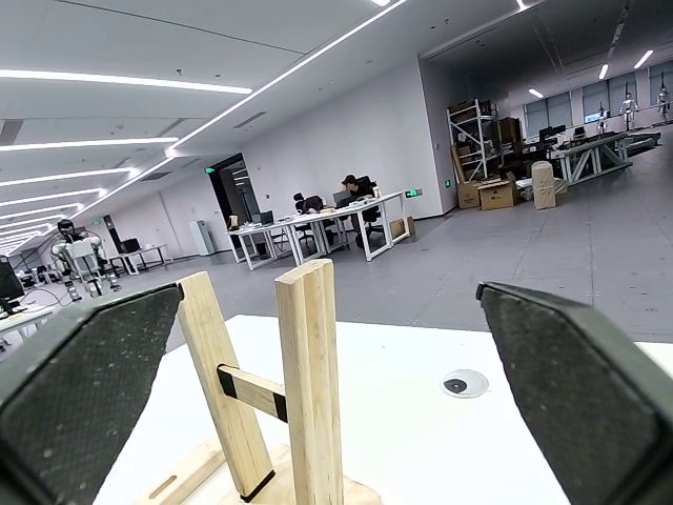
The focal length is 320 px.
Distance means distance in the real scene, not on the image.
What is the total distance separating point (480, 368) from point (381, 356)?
150 millimetres

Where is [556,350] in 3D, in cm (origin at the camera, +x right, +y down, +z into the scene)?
(4.5, 1.5, 6.4)

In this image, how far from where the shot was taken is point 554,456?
0.07 meters

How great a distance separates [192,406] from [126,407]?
20.77 inches

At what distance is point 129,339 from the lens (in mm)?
74

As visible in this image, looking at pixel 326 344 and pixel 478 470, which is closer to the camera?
pixel 326 344

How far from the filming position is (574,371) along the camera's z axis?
6.0 centimetres

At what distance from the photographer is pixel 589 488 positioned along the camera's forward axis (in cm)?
5.8

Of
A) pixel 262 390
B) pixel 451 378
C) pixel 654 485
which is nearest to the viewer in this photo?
pixel 654 485

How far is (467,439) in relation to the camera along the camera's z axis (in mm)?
330

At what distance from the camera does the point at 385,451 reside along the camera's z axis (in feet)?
1.12

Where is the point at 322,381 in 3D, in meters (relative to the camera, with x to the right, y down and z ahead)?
(-0.006, 0.071, 0.211)

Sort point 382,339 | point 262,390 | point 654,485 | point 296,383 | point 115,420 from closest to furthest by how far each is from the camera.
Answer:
point 654,485 < point 115,420 < point 296,383 < point 262,390 < point 382,339

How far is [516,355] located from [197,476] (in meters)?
0.41

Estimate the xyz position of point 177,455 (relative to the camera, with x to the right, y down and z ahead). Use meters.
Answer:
(-0.206, 0.242, 0.427)

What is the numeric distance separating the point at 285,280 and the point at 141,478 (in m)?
0.40

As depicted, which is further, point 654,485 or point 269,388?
point 269,388

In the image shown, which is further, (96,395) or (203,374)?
(203,374)

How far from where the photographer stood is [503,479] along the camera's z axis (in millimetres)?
281

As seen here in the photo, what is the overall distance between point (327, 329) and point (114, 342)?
15.0cm

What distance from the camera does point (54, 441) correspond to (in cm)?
5.5

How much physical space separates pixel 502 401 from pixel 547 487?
0.11 m

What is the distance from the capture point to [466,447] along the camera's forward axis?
0.32 meters
